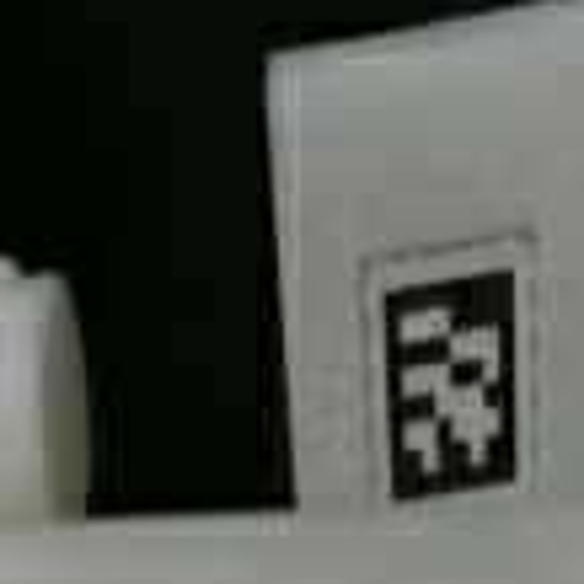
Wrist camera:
1. What's the spatial distance between the surface at (x=452, y=383) and the surface at (x=554, y=179)? Tell me briefly.
It's about 0.023m.
2. The surface at (x=506, y=2) and the surface at (x=104, y=93): distance? Tell me briefly.
About 0.062m, straight-line.
3. distance camera the surface at (x=452, y=383)
Tell me briefly.
That's 0.128m.
4. Compute the depth of the surface at (x=120, y=152) in camera coordinates. Tell me briefly.
Around 0.135m.
5. depth from camera for the surface at (x=104, y=93)
Tell me briefly.
0.134m, roughly.
6. Let me know the depth of the surface at (x=506, y=2). Tell me briefly.
Somewhere near 0.131m.
7. Estimate the camera's range to the surface at (x=292, y=265). Tell me briefly.
Roughly 0.126m.
